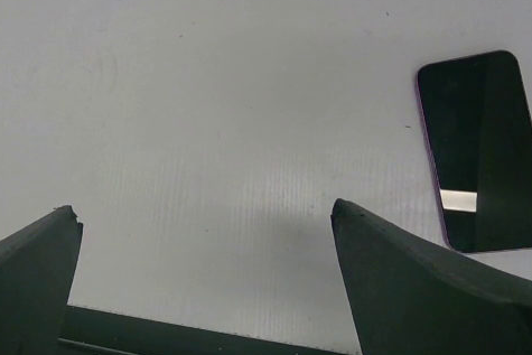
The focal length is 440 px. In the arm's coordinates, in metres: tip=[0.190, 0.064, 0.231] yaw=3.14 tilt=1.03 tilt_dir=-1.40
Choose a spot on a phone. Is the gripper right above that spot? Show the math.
Phone: pixel (493, 197)
Going straight down, the gripper lands at: (282, 212)
Offset right in the image ~ 0.153 m
Offset up in the image ~ 0.009 m
Image right, in the arm's axes = (cos(yaw), sin(yaw)) = (cos(3.14), sin(3.14)) = (-1.000, 0.002)
Image up, in the arm's axes = (-sin(yaw), cos(yaw)) = (-0.002, -1.000)
Move = offset right * image right + offset up * image up = 0.153 * (-1.000, 0.002) + 0.009 * (-0.002, -1.000) = (-0.153, -0.009) m
Goal = tip + move = (0.190, 0.064) + (-0.153, -0.009) = (0.037, 0.055) m
Length of the move = sqrt((-0.153)**2 + (-0.009)**2) = 0.153 m
Lined up (within 0.02 m)? 0.153 >= 0.02, so no
